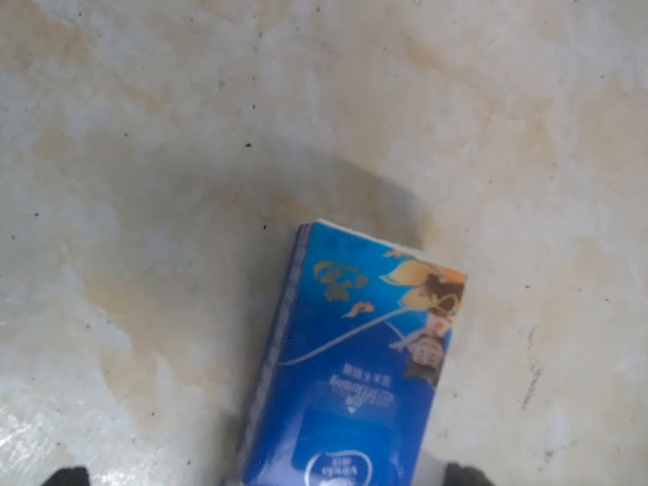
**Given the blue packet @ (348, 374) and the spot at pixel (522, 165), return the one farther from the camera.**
the spot at pixel (522, 165)

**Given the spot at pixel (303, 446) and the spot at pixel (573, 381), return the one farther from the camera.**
the spot at pixel (573, 381)

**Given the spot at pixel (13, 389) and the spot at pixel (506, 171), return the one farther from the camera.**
the spot at pixel (506, 171)

